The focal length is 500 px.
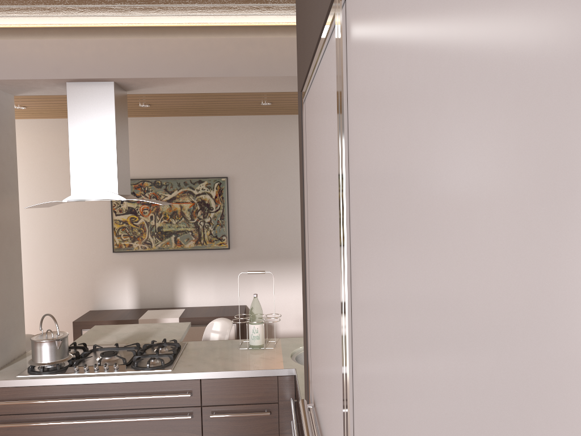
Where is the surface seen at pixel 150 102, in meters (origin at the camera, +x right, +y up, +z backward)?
(-1.30, 1.07, -4.66)

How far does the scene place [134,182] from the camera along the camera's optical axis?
5.50 meters

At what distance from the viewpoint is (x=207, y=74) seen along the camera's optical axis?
2.61 m

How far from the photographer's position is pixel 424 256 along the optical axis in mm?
314

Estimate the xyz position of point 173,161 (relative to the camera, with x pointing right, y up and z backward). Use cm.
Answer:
(-129, 62, -552)

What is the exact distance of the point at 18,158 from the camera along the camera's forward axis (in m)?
5.44

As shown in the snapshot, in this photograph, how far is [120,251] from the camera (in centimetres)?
551

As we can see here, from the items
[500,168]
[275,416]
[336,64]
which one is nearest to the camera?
[500,168]

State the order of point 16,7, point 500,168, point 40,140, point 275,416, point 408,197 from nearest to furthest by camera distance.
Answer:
point 500,168 < point 408,197 < point 16,7 < point 275,416 < point 40,140

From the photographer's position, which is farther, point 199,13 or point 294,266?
point 294,266

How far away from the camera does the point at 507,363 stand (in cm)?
21

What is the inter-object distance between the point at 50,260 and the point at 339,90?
5.61 meters

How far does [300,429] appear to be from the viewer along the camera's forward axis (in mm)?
2281

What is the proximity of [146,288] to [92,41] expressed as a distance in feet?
11.4

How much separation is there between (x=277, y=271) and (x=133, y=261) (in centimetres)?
159

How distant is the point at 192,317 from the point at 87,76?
9.92ft

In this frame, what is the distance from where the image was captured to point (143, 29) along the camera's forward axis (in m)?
2.62

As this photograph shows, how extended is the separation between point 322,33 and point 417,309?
543 mm

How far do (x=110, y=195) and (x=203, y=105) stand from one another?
2428 mm

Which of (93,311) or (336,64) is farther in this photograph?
(93,311)

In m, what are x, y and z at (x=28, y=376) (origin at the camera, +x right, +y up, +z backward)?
(-1.35, -0.81, -2.59)

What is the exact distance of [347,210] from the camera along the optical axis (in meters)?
0.59

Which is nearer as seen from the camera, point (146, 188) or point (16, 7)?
point (16, 7)
